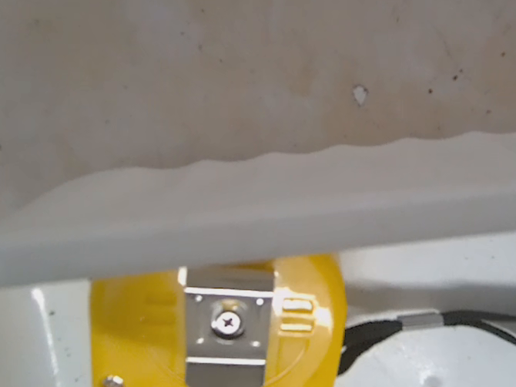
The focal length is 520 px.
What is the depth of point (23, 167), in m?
0.122
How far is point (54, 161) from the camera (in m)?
0.122
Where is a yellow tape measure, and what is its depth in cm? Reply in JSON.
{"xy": [212, 343], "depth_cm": 11.0}
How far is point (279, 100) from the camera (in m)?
0.121
